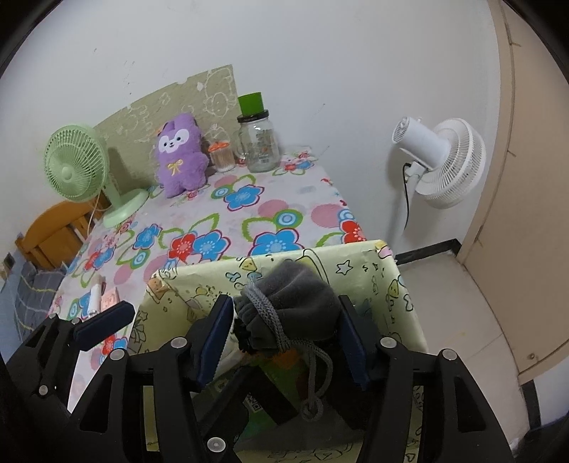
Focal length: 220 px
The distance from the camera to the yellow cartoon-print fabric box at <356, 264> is 16 centimetres.
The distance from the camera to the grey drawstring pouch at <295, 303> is 11 centimetres.
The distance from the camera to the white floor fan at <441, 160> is 45 centimetres.
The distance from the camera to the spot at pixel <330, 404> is 12 centimetres.
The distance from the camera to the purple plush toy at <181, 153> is 46 centimetres.
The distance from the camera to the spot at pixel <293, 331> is 10 centimetres.
